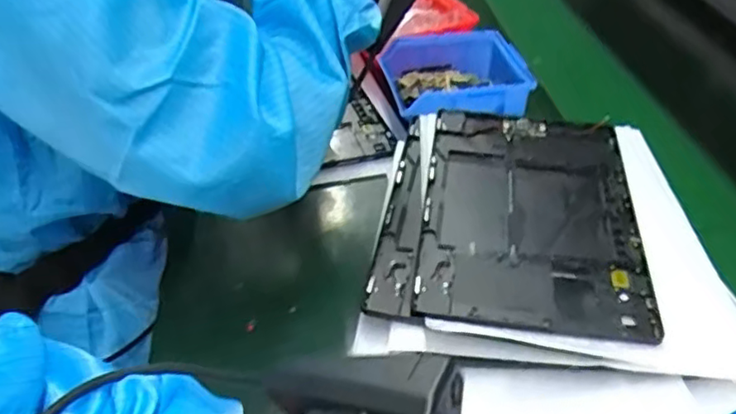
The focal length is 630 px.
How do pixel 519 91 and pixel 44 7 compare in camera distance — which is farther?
pixel 519 91

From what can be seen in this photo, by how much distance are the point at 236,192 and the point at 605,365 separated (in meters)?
0.248

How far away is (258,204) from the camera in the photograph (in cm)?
41.3

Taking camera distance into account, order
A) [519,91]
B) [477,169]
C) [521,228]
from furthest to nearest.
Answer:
1. [519,91]
2. [477,169]
3. [521,228]

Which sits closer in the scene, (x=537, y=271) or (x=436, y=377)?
(x=436, y=377)

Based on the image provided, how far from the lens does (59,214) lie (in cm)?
49.0

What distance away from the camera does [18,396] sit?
0.822ft

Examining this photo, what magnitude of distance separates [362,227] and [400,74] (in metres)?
0.229

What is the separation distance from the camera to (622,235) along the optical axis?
17.94 inches

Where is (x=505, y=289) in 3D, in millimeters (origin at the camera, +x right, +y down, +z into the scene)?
(92, 55, 422)

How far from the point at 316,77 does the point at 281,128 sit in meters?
0.053

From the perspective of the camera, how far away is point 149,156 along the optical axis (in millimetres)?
373

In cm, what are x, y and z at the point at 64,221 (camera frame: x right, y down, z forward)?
(-24.3, 1.2, 50.6)

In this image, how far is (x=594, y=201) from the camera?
48.8 cm

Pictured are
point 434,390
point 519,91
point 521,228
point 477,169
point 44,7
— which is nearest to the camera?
point 434,390

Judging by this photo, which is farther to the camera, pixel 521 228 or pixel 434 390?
pixel 521 228

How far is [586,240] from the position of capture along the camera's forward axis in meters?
0.453

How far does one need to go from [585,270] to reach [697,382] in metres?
0.095

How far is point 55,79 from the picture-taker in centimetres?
38.9

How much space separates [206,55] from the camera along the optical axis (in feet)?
1.250

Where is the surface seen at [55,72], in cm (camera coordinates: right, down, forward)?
(-19.0, -8.2, 38.6)

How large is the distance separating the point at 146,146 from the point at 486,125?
29.9 cm
